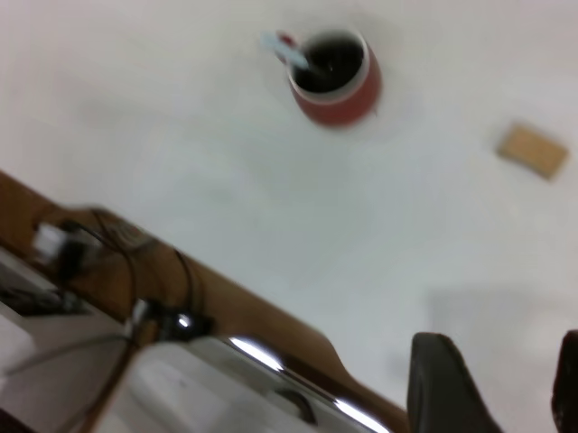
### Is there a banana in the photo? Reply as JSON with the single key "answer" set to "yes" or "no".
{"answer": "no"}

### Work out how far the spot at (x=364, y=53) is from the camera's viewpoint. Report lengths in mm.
533 millimeters.

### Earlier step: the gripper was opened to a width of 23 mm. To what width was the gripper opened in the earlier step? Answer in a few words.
23 mm

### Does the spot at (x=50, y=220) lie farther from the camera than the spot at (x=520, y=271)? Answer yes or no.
Yes.

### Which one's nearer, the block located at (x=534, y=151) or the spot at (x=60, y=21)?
The block located at (x=534, y=151).

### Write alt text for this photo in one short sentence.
A blurry view from above of a red cup and a small tan block on a white surface, with black gripper fingers at the lower right.

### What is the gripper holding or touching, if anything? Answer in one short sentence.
The gripper does not appear to be holding or touching anything.

